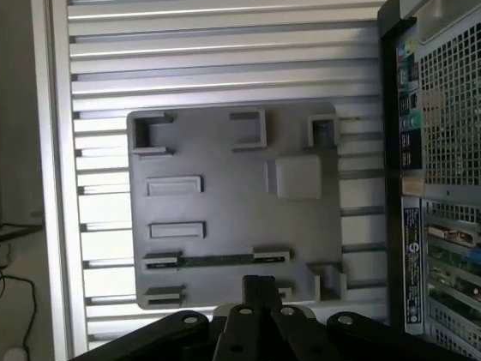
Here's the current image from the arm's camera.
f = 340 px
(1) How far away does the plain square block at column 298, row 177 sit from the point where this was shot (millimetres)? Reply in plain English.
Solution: The camera is separated from the plain square block at column 298, row 177 by 212 mm.
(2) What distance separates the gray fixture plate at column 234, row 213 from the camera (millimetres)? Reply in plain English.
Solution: The depth of the gray fixture plate at column 234, row 213 is 349 mm.
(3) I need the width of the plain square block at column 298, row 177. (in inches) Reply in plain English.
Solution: Measured across, the plain square block at column 298, row 177 comes to 1.1 in.
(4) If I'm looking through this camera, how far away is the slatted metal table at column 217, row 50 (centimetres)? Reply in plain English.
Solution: The depth of the slatted metal table at column 217, row 50 is 35.7 cm.
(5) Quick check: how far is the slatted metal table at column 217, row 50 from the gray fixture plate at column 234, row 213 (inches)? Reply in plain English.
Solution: The distance of the slatted metal table at column 217, row 50 from the gray fixture plate at column 234, row 213 is about 6.8 in.
